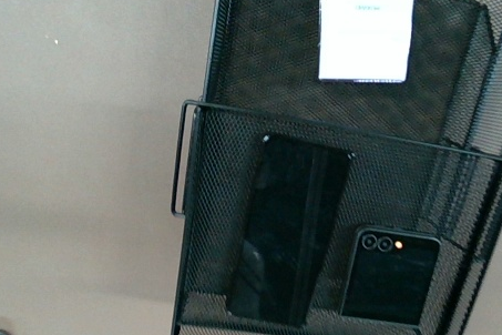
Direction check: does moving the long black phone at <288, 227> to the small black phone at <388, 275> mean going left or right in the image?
Right
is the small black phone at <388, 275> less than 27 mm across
No
